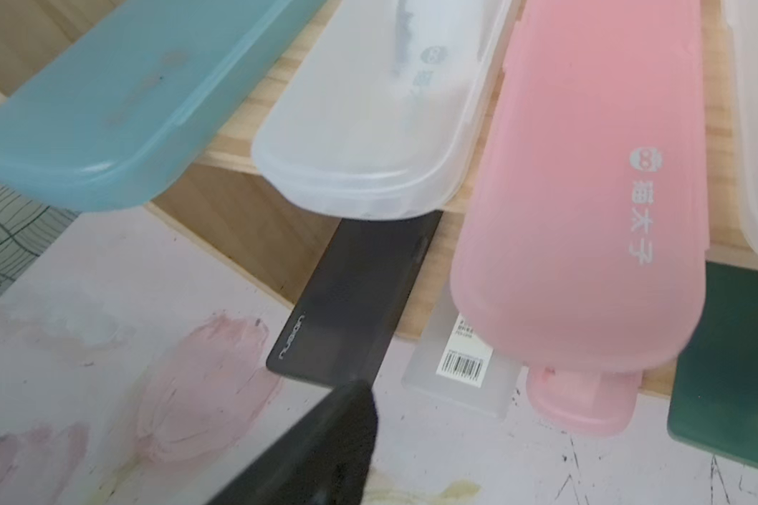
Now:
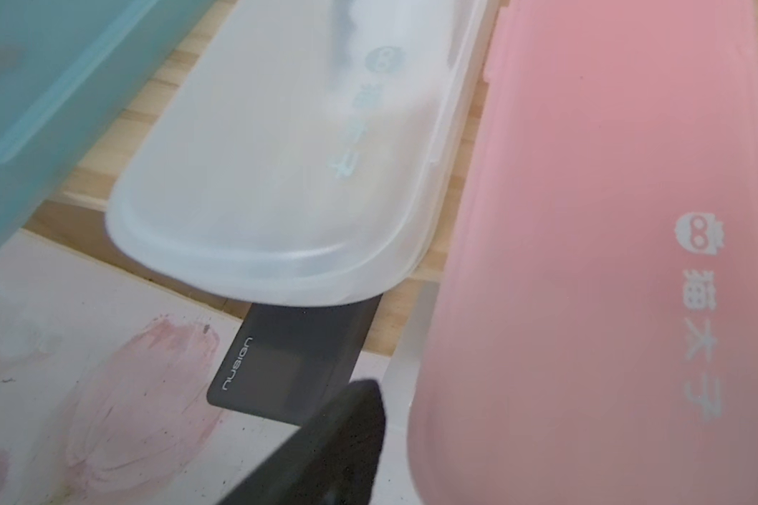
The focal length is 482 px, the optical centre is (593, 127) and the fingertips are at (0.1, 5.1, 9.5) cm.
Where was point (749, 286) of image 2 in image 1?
[678, 190]
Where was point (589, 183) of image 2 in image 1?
[573, 133]
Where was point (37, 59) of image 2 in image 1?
[197, 58]
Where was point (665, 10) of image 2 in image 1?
[634, 22]
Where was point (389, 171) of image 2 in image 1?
[437, 125]
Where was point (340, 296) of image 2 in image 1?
[403, 210]
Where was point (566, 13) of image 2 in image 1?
[562, 25]
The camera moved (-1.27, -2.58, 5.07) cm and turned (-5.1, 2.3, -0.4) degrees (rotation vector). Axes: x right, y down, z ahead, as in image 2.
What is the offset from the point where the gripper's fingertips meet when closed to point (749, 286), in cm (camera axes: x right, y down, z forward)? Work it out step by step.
Same point in image 1: (678, 190)
Lens distortion: small
With the camera's turn undone = (678, 190) rotated by (5.1, -2.3, 0.4) degrees = (657, 147)
Parallax in y = 147 − 286 = -139 px
Pixels from centre = 147 − 127 = 20 px
Depth = (focal length × move down − pixels from centre × move ahead) ÷ parallax = (482 × (-2.58) − 20 × 5.07) ÷ (-139) = (-1243.56 − 101.4) ÷ (-139) = -1344.96 ÷ (-139) = 9.7 cm
Right of the camera ≈ 3.1 cm
Down from the camera ≈ 3.0 cm
From the fingertips = (right, down, depth) − fingertips = (3.1, 3.0, 9.7) − (0.1, 5.1, 9.5) = (3.0, -2.1, 0.2) cm
Between the fingers? no
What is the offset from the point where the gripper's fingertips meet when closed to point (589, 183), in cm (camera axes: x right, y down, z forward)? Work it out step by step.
Same point in image 1: (573, 133)
Lens distortion: small
With the camera's turn undone = (573, 133) rotated by (5.1, -2.3, 0.4) degrees = (554, 90)
Parallax in y = 90 − 183 = -93 px
Pixels from centre = 90 − 127 = -37 px
Depth = (focal length × move down − pixels from centre × move ahead) ÷ parallax = (482 × (-2.58) − (-37) × 5.07) ÷ (-93) = (-1243.56 − (-187.59)) ÷ (-93) = -1055.97 ÷ (-93) = 11.4 cm
Right of the camera = (x − centre x) × depth ÷ focal length = (589 − 593) × 11.4 ÷ 482 = -0.1 cm
Down from the camera = (y − centre y) × depth ÷ focal length = (183 − 127) × 11.4 ÷ 482 = 1.3 cm
From the fingertips = (right, down, depth) − fingertips = (-0.1, 1.3, 11.4) − (0.1, 5.1, 9.5) = (-0.2, -3.8, 1.9) cm
Between the fingers? no
